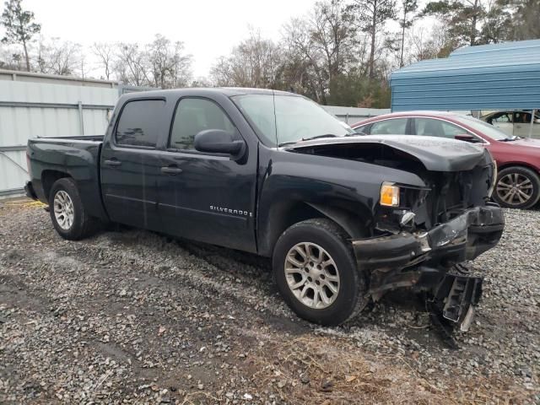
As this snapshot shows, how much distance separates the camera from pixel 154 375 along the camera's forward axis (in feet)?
9.23

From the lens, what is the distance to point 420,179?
3.00 metres

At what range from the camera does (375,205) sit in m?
3.02

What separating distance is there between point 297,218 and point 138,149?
200cm

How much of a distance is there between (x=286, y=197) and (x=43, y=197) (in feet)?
13.5

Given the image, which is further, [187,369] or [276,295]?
[276,295]

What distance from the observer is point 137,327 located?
3.41m

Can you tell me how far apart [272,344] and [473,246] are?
5.93ft

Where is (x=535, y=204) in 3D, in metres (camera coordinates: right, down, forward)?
(4.51, 0.04, 7.51)

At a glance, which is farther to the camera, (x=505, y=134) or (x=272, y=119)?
(x=505, y=134)

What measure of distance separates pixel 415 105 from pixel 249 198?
10.8m

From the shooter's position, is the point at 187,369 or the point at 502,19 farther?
the point at 502,19

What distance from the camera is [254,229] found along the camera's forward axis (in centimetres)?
377

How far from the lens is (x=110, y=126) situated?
5.04 meters

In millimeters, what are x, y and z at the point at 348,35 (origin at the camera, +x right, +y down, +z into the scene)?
(6047, -12773, 33844)

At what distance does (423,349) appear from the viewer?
308cm

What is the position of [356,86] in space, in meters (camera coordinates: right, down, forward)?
(5.88, -7.88, 30.00)

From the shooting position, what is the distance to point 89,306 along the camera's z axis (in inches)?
149

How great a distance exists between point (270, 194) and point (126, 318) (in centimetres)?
153

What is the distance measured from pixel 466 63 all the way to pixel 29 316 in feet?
41.1

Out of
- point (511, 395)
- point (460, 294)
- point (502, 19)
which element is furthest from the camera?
point (502, 19)

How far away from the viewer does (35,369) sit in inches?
115

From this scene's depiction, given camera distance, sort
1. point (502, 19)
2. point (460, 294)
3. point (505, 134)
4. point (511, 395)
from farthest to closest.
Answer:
point (502, 19)
point (505, 134)
point (460, 294)
point (511, 395)
